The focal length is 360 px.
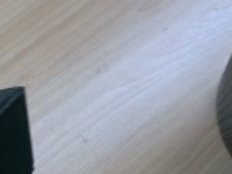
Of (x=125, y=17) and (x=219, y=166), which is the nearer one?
(x=219, y=166)

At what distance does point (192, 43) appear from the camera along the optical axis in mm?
409

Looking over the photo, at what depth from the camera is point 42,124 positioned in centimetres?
41.5

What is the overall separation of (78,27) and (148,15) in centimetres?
8.3

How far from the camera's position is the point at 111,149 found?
1.312 feet

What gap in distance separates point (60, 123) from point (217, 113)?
0.175 m

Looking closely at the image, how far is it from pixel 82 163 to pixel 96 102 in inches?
2.73

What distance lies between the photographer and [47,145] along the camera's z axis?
410 mm

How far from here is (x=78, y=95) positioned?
0.416 metres

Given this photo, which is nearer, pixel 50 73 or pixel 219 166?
pixel 219 166

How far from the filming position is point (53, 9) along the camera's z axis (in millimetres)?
439

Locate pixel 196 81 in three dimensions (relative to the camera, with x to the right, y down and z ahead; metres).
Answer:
(0.092, -0.006, 0.401)

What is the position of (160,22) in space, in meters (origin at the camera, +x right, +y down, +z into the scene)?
(0.052, -0.076, 0.419)

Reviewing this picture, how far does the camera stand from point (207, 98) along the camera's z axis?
1.298 ft

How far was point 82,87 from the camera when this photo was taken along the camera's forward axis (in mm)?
417

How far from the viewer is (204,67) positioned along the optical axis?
1.321 ft

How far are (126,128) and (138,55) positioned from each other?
3.32 inches

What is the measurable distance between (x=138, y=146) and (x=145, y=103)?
4.8 centimetres

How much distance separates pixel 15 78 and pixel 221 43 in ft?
0.785

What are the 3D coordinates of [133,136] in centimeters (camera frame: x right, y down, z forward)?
(2.0, 5.5, 39.9)
